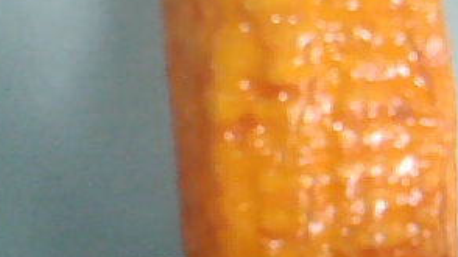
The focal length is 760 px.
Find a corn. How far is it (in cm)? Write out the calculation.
Pixel: (313, 95)
Opposite edges: (180, 193), (457, 168)
Size in the image = √((457 - 180)² + (193 - 168)²) = 278 px
Actual size ≈ 3.2 cm
Depth = focal length · actual size / size in the image = 760 · 3.2 / 278 = 8.7 cm
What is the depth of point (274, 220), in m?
0.08
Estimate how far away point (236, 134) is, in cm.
8.3
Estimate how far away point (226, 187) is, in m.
0.08
